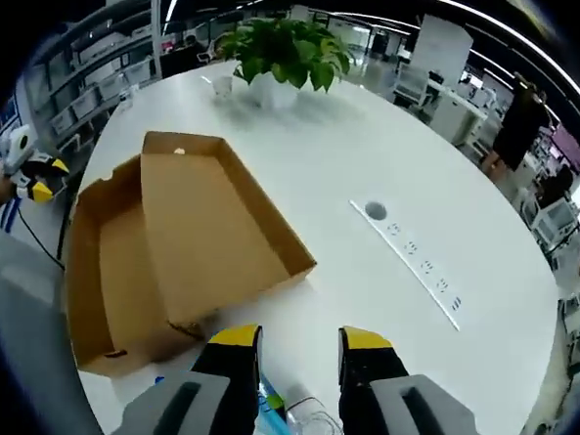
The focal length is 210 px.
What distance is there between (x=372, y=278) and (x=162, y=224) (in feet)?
0.900

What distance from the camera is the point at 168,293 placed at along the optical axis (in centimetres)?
15.0

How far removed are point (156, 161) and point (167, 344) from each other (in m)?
0.266

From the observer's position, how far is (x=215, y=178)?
0.326 m

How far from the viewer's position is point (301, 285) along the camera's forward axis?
251mm

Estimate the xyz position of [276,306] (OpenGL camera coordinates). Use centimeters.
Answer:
(-1.7, -10.7, -23.4)

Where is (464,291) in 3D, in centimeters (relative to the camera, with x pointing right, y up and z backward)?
(29.7, -12.2, -24.3)

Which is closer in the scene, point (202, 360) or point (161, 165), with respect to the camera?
point (202, 360)

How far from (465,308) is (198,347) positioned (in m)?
0.401

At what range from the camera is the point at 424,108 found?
2.248m

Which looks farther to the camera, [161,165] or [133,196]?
[133,196]

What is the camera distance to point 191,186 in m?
0.280

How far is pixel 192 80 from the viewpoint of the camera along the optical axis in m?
0.869

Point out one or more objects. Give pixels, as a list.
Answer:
- clear small cup (315,425)

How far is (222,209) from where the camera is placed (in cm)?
27.9

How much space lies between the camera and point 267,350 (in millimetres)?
200

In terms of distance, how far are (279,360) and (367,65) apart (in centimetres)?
566.8

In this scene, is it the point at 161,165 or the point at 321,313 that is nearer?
the point at 321,313
